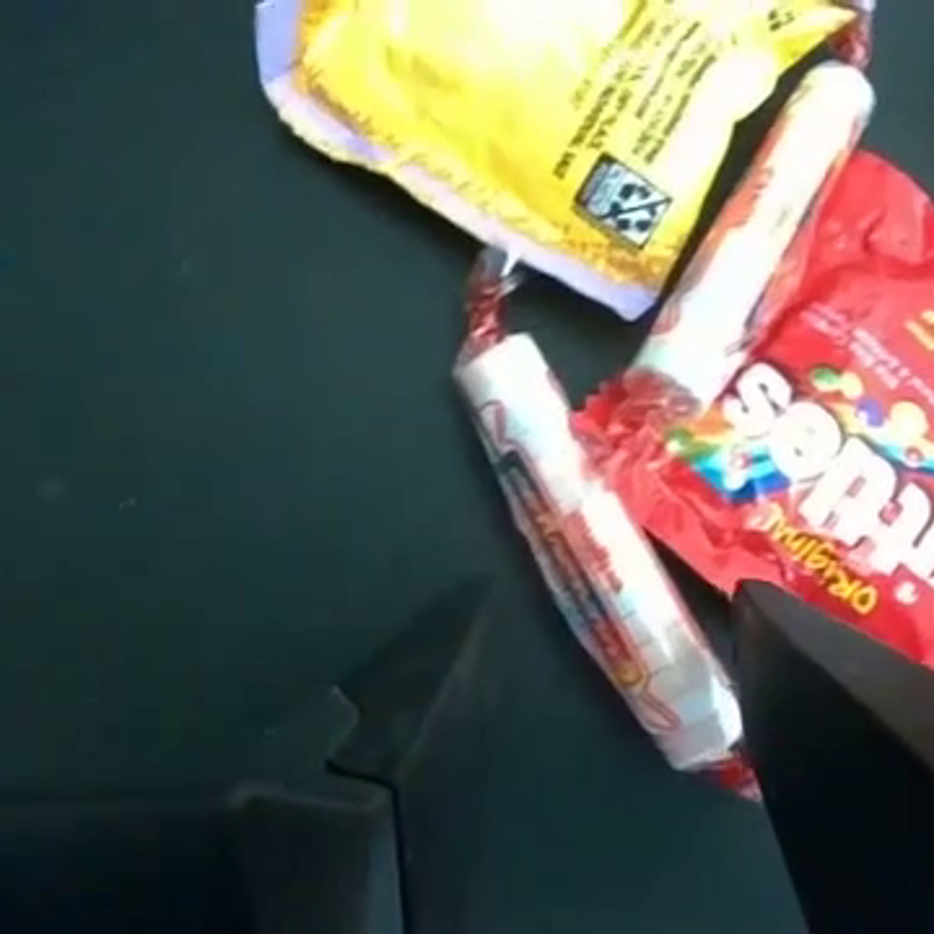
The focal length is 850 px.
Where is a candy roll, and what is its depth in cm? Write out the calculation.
Location: (590, 559)
Endpoints: (467, 295), (706, 770)
Size in pixels = √((706 - 467)² + (770 - 295)²) = 532 px
Real size ≈ 7.4 cm
Distance = focal length · real size / size in pixels = 850 · 7.4 / 532 = 11.8 cm
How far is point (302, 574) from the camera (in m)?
0.12
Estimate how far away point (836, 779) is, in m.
0.07
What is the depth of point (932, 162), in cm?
13.7
